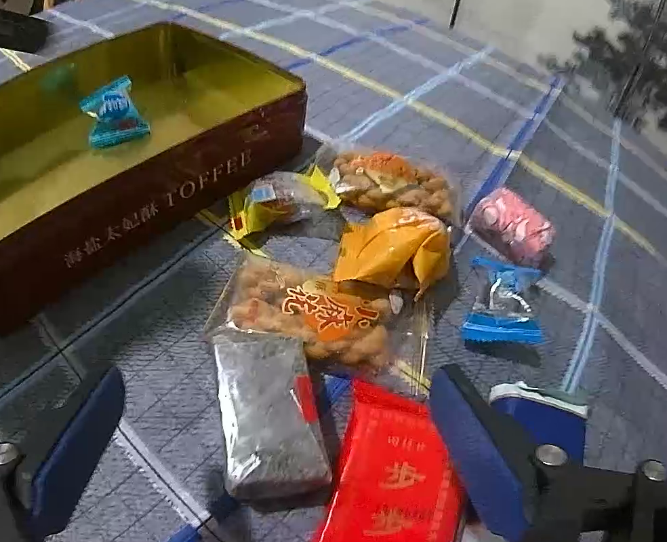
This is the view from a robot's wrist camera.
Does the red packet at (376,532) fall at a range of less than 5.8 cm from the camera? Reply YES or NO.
NO
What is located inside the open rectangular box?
A small blue-wrapped candy is inside the box.
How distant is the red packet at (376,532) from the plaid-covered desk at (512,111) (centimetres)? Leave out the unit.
39.3
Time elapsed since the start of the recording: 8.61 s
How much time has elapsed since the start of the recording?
8.61 s
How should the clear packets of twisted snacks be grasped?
Gently, to avoid crushing them
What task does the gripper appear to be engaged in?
It appears to be sorting wrapped snacks into a container.
